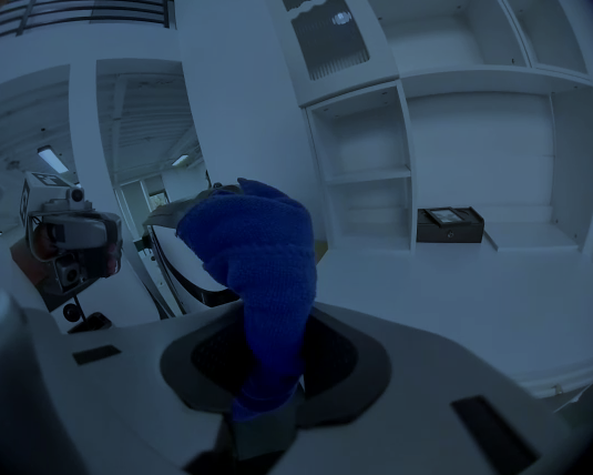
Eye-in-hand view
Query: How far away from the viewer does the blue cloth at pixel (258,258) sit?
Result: 7.7 cm.
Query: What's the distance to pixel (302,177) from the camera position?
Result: 81.9 cm.
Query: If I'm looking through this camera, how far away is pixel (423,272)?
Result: 41.3 cm.
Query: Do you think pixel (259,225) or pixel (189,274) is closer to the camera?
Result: Pixel (259,225).
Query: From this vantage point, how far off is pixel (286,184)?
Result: 88.3 cm.
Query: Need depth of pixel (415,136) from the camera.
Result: 50.5 cm.
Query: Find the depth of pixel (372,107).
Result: 47.5 cm.
